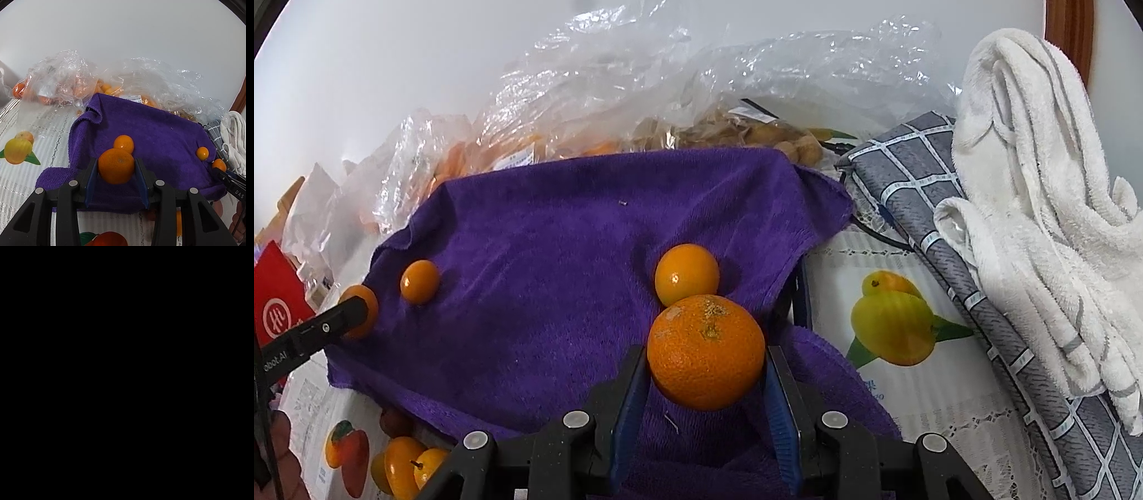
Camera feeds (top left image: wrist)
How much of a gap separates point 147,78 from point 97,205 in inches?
12.27

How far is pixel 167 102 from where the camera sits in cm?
29.8

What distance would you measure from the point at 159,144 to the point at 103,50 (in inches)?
11.47

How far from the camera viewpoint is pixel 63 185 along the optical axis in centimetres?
6.5

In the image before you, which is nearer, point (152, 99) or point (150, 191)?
point (150, 191)

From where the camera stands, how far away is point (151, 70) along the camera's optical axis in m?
0.307

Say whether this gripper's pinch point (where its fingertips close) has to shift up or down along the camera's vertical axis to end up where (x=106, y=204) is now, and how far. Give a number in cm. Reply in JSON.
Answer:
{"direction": "down", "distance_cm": 3.9}

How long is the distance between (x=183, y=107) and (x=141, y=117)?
0.146 metres

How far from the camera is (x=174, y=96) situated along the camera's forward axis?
0.315m

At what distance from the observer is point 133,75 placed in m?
0.281

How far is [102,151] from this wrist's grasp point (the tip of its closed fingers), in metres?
0.051

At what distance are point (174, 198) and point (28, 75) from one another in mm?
341

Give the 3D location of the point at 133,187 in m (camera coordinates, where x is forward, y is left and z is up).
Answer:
(0.141, -0.016, -0.087)

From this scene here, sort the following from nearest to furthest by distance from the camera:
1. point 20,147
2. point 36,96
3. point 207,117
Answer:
1. point 20,147
2. point 36,96
3. point 207,117

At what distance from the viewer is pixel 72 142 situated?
142 millimetres

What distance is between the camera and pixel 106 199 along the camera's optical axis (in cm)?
9.6

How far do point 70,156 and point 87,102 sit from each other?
0.119m

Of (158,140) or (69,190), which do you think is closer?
(69,190)

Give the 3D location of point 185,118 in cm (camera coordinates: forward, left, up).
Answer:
(30.1, -18.0, 1.5)

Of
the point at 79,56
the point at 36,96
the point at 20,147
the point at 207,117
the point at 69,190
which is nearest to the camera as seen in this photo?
the point at 69,190

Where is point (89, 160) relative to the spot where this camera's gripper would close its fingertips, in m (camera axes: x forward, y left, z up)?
(0.014, 0.035, -0.004)

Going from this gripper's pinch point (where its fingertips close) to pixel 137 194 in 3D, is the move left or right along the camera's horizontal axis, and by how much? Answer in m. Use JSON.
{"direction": "right", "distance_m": 0.029}

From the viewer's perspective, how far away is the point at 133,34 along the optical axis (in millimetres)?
264

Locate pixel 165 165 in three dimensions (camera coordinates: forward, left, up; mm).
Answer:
(191, -78, -75)

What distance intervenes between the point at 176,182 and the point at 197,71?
39.0cm

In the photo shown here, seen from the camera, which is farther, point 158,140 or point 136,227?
point 158,140

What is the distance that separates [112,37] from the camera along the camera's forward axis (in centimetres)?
26.6
